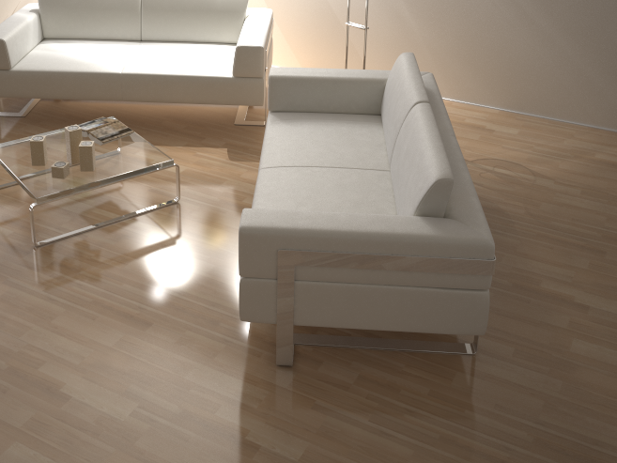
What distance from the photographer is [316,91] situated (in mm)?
4364

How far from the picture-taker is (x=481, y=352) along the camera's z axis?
133 inches

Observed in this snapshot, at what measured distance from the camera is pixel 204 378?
10.4 feet

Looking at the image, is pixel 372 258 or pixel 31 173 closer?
pixel 372 258

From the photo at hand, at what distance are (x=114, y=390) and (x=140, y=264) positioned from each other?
2.67 feet

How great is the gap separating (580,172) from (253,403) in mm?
2584

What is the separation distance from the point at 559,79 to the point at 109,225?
9.83 ft

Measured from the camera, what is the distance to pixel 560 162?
4.88 m

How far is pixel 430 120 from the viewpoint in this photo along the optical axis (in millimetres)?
3445

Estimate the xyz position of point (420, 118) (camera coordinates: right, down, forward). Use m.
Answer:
(0.47, -0.47, 3.48)

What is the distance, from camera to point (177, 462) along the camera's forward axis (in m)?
2.83

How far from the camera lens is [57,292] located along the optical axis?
359 centimetres

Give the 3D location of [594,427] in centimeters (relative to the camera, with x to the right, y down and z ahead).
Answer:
(96, 64, 307)

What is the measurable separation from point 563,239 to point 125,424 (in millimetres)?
2270

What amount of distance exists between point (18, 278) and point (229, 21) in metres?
2.43

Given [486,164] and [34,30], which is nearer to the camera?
[486,164]

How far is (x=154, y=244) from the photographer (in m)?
3.94

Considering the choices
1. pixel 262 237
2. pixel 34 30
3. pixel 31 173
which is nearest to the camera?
pixel 262 237

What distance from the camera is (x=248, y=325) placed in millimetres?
3454

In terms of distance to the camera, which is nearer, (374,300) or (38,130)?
(374,300)

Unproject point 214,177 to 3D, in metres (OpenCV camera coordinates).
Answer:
(-0.52, -0.29, 4.57)

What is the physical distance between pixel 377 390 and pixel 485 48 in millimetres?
2974

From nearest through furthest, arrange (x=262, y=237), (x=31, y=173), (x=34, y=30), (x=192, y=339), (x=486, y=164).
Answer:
(x=262, y=237) < (x=192, y=339) < (x=31, y=173) < (x=486, y=164) < (x=34, y=30)
